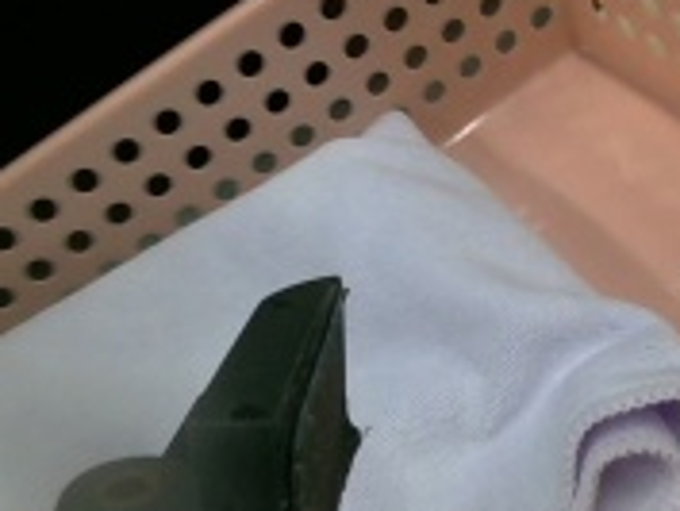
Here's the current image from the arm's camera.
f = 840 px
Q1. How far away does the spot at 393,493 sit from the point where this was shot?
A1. The distance between the lens and the spot at 393,493 is 18.8 cm.

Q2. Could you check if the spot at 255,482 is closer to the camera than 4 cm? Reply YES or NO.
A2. NO.

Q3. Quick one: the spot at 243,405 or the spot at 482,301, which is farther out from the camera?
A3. Between the spot at 482,301 and the spot at 243,405, the object deeper in the scene is the spot at 482,301.

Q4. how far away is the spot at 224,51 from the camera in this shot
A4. The estimated depth of the spot at 224,51 from the camera is 25.0 cm.

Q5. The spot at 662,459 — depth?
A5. Looking through the camera, the spot at 662,459 is about 15.8 cm away.

